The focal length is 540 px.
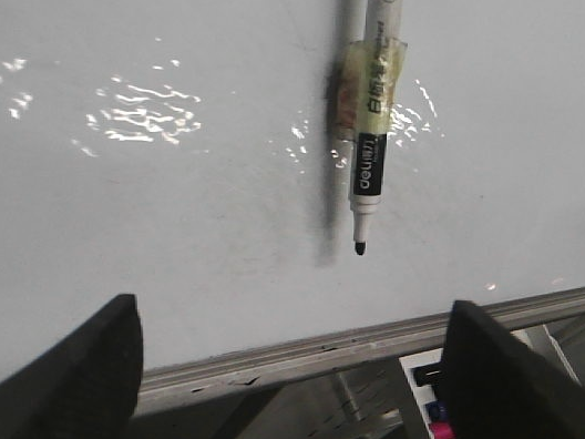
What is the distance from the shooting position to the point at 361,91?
9.04 inches

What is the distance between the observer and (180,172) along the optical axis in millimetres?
222

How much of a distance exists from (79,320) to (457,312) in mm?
162

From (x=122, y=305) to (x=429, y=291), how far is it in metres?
0.23

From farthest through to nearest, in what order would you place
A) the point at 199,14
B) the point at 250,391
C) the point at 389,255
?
the point at 389,255 → the point at 250,391 → the point at 199,14

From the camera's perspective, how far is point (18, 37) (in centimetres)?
18.1

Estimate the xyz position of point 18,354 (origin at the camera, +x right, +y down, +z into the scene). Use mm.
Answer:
(-102, 50, 211)

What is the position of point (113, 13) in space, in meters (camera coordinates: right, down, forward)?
(-0.064, -0.074, 0.193)

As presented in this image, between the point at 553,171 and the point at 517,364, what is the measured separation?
0.28 metres

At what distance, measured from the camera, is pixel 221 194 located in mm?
234

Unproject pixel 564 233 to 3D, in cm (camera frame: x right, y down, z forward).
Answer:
(17.3, 0.9, 35.0)

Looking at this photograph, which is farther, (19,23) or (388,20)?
(388,20)

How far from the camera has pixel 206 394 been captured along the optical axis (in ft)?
0.83

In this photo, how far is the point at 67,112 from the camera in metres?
0.20

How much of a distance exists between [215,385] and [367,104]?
143 millimetres

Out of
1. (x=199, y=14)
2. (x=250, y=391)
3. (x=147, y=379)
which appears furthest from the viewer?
(x=250, y=391)

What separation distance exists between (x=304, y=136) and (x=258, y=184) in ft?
0.10

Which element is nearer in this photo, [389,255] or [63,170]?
[63,170]

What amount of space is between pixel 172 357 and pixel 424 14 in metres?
0.20

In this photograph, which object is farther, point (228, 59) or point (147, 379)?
point (147, 379)

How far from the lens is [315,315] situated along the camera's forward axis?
278mm

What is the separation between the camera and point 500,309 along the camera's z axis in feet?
1.12

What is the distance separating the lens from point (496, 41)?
283 millimetres
